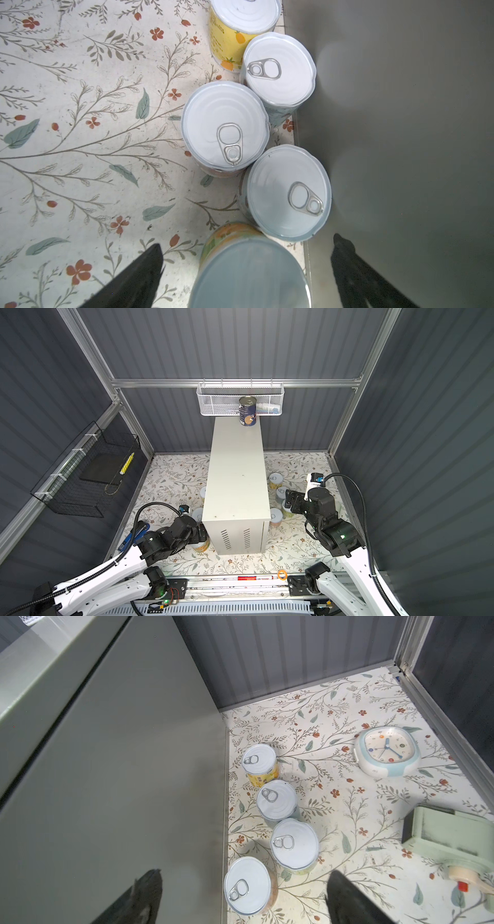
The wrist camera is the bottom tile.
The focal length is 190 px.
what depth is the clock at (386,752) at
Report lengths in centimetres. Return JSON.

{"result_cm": 36.7}

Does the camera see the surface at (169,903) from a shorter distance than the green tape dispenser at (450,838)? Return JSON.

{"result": true}

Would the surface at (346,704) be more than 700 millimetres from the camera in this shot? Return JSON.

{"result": false}

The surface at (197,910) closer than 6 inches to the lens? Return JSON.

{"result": false}

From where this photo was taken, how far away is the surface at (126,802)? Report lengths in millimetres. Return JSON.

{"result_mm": 174}

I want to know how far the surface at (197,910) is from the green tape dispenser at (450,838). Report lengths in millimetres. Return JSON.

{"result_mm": 348}

